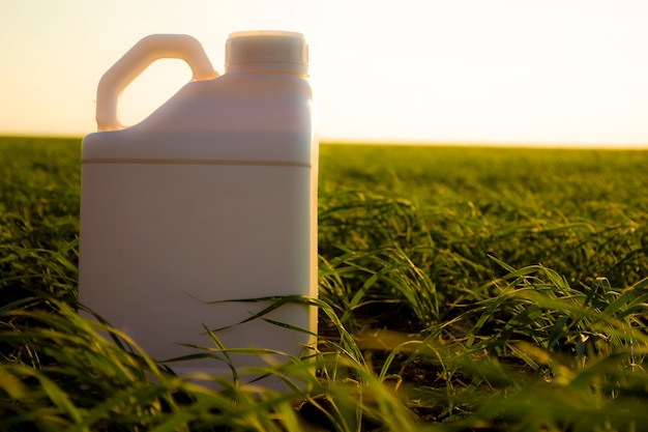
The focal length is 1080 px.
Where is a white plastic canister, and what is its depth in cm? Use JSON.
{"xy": [206, 202], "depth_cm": 86.9}
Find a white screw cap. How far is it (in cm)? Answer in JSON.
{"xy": [267, 52], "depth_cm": 90.5}
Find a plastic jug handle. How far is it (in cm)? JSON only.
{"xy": [142, 63], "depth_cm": 93.1}
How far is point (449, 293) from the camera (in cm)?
112.6
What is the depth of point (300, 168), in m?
0.87
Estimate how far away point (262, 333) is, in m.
0.89
